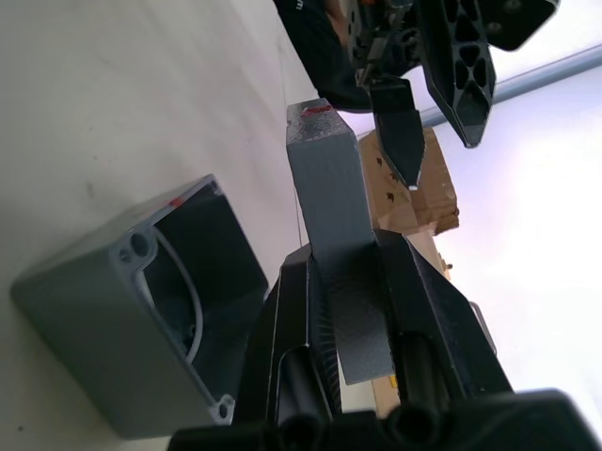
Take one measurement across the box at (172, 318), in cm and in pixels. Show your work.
Real span ≈ 8.8 cm
Endpoints: (74, 378), (259, 266)
Span in pixels = √((259 - 74)² + (378 - 266)²) = 216 px
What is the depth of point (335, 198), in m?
0.08
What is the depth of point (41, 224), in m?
0.12
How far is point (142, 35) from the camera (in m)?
0.21
